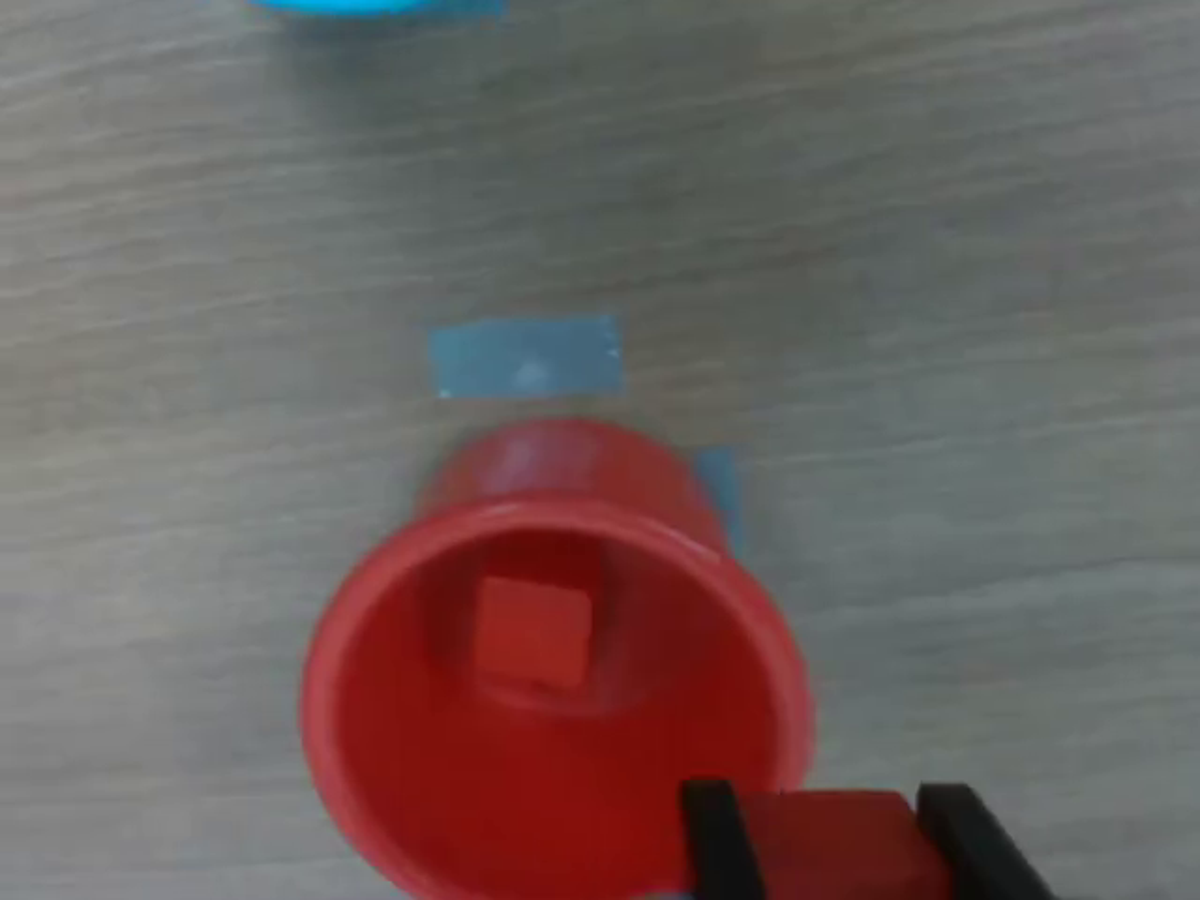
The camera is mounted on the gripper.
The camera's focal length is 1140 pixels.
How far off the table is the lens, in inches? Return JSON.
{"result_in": 10.2}
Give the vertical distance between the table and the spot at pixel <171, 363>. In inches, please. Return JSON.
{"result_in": 0.0}
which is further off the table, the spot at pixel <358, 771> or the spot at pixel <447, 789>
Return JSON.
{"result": "spot at pixel <358, 771>"}
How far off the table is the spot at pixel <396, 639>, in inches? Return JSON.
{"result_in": 1.2}
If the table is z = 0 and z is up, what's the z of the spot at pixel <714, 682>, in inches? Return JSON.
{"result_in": 1.1}
